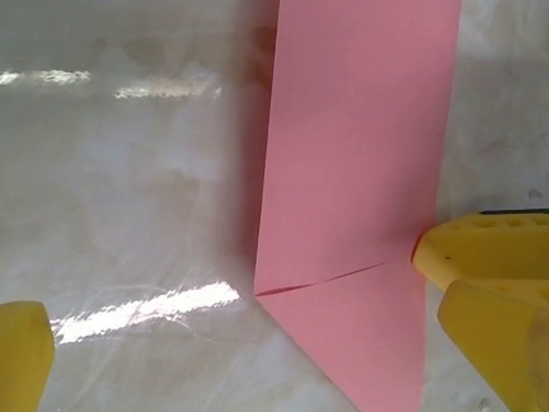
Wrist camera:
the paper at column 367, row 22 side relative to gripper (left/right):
right
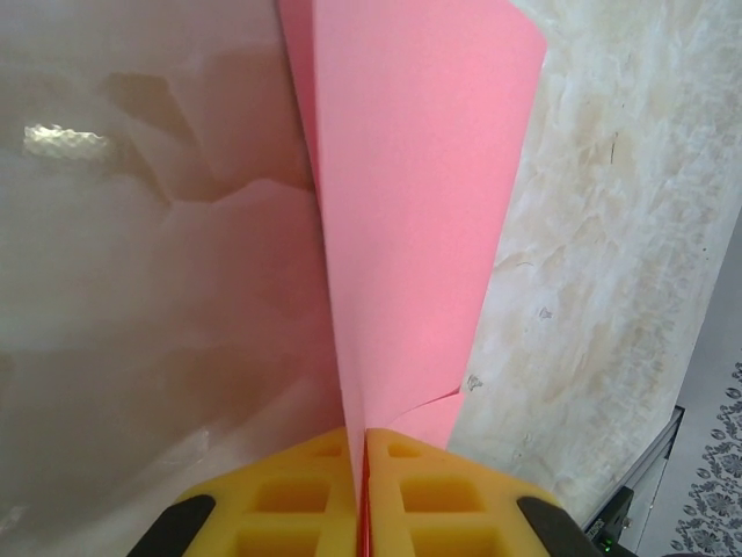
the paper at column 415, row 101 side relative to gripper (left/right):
right
